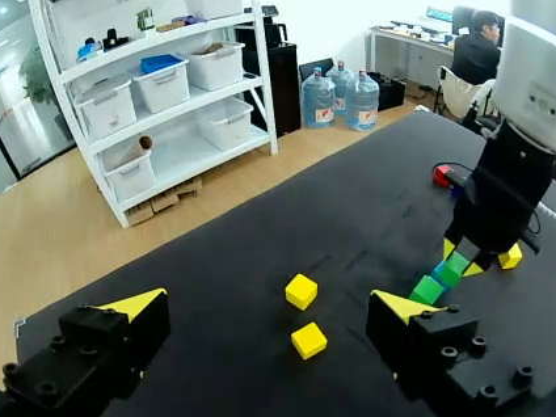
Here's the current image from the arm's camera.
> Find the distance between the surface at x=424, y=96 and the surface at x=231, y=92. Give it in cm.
203 cm
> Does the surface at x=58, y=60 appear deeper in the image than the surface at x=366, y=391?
Yes
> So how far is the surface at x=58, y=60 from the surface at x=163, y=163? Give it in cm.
96 cm
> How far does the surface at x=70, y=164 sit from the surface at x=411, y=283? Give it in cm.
283 cm
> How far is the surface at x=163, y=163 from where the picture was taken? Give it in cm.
161 cm
